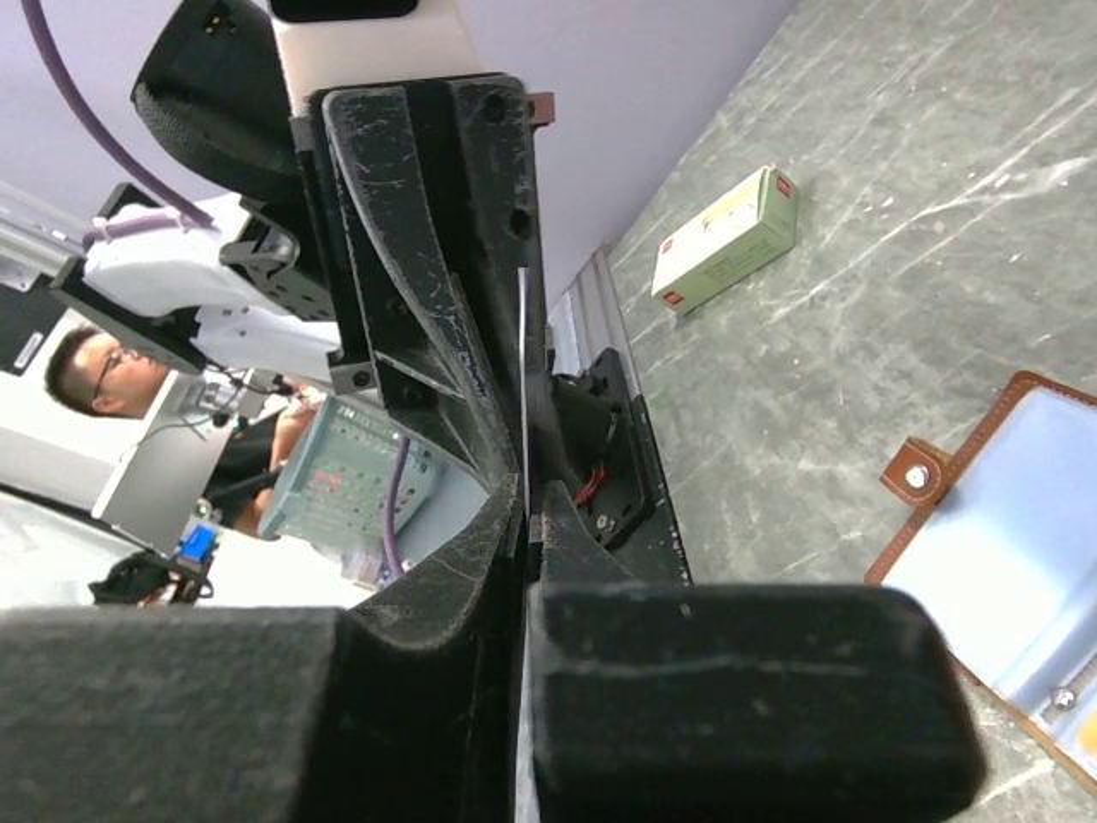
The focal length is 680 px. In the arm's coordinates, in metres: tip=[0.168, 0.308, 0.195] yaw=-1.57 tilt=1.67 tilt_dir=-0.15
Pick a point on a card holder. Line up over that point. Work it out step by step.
Card holder: pixel (977, 547)
Where the gripper would land: (1008, 697)
Offset right in the image ~ 0.018 m (measured in the arm's xy plane; from this camera angle, the point appears left of the landing spot)
Offset up in the image ~ 0.046 m
Image right, in the arm's axes = (cos(yaw), sin(yaw)) = (cos(-1.57), sin(-1.57)) = (0.001, -1.000)
Image up, in the arm's axes = (-sin(yaw), cos(yaw)) = (1.000, 0.001)
Move = offset right * image right + offset up * image up = 0.018 * (0.001, -1.000) + 0.046 * (1.000, 0.001) = (0.046, -0.018) m
Goal = tip + move = (0.168, 0.308) + (0.046, -0.018) = (0.214, 0.290) m
Distance to move = sqrt(0.046**2 + (-0.018)**2) = 0.049 m
Lined up before the move (within 0.02 m)? 0.049 >= 0.02, so no
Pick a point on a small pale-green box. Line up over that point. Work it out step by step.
Small pale-green box: pixel (748, 227)
Where the gripper would land: (1008, 697)
Offset right in the image ~ 0.002 m
Offset up in the image ~ 0.304 m
Image right, in the arm's axes = (cos(yaw), sin(yaw)) = (cos(-1.57), sin(-1.57)) = (0.001, -1.000)
Image up, in the arm's axes = (-sin(yaw), cos(yaw)) = (1.000, 0.001)
Move = offset right * image right + offset up * image up = 0.002 * (0.001, -1.000) + 0.304 * (1.000, 0.001) = (0.304, -0.002) m
Goal = tip + move = (0.168, 0.308) + (0.304, -0.002) = (0.472, 0.306) m
Distance to move = sqrt(0.304**2 + (-0.002)**2) = 0.304 m
Lined up before the move (within 0.02 m)? 0.304 >= 0.02, so no
